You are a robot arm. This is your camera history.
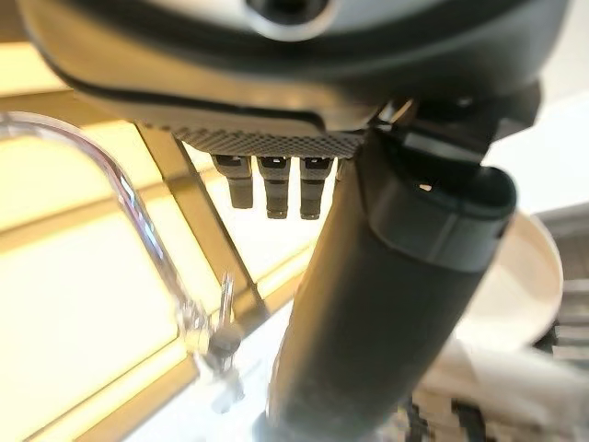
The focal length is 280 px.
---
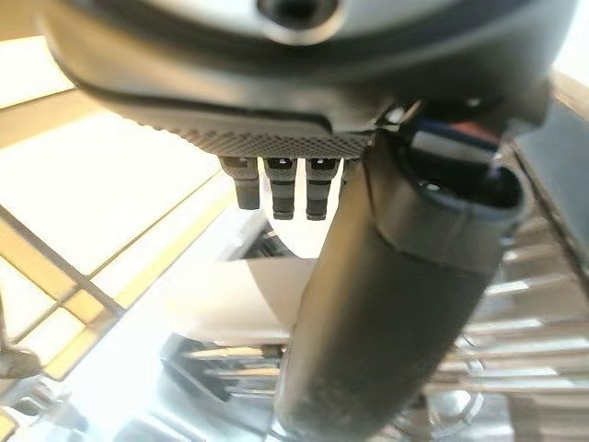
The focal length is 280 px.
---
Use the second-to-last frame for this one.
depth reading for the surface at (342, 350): 7.1 cm
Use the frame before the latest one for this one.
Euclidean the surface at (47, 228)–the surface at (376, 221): 51.0 cm
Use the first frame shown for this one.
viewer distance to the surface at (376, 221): 5.5 cm
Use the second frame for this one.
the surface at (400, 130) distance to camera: 5.5 cm
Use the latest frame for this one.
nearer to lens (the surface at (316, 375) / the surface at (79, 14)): the surface at (79, 14)
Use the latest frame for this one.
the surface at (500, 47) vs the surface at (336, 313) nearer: the surface at (500, 47)
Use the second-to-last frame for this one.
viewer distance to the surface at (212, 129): 6.8 cm
